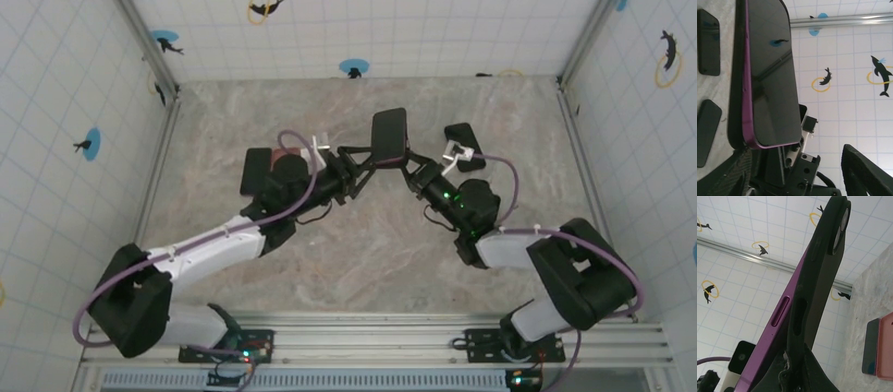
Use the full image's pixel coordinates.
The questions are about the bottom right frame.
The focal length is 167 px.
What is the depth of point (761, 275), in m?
0.867
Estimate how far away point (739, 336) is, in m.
0.745
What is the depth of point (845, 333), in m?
0.702
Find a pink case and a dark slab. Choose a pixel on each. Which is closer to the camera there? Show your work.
Pink case: at (890, 345), depth ≈ 37.4 cm
Dark slab: at (871, 345), depth ≈ 44.8 cm
Depths: 37.4 < 44.8
Closer: pink case
